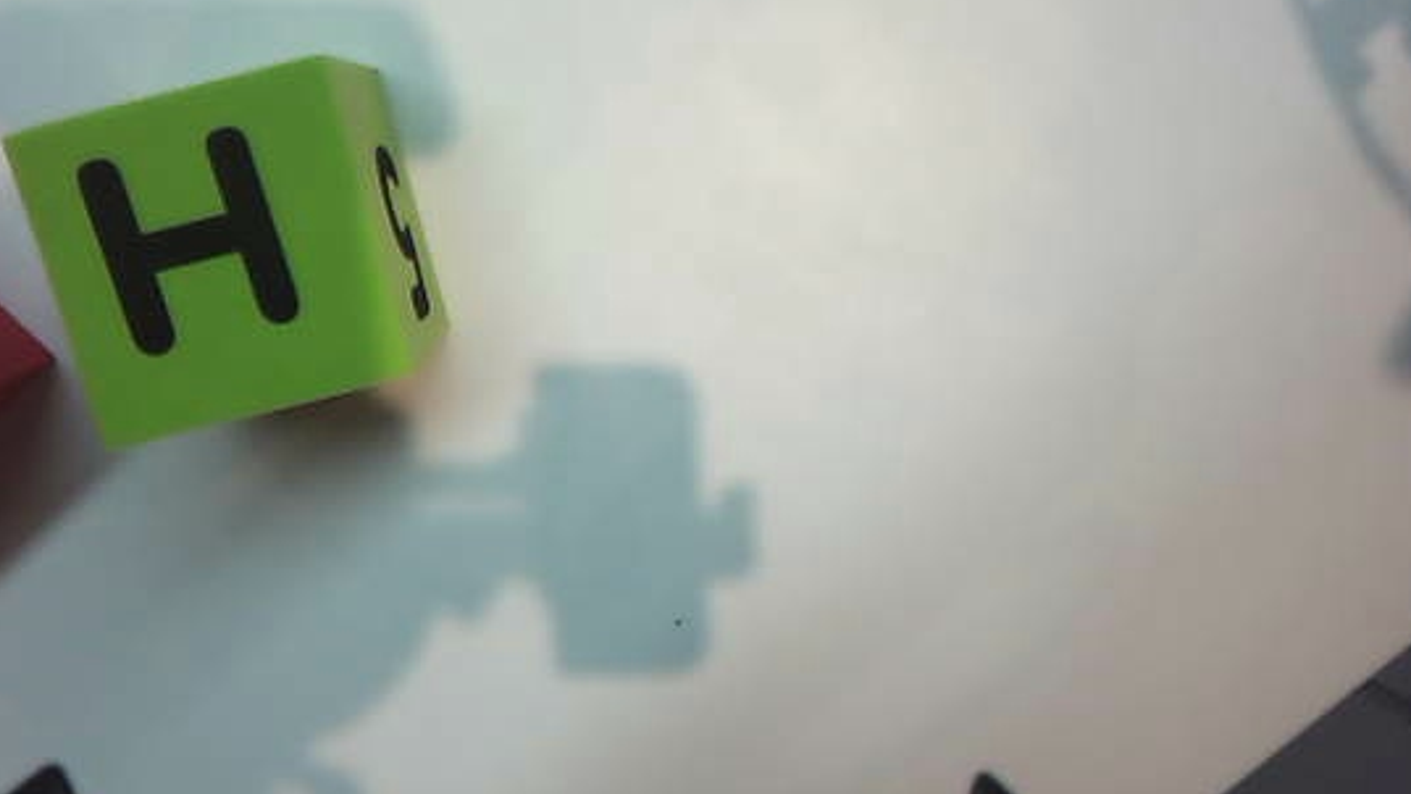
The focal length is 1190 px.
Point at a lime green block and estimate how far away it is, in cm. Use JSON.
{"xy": [227, 224], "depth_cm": 18.3}
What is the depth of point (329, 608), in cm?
24.6
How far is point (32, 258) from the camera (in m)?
0.23
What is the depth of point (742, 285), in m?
0.24
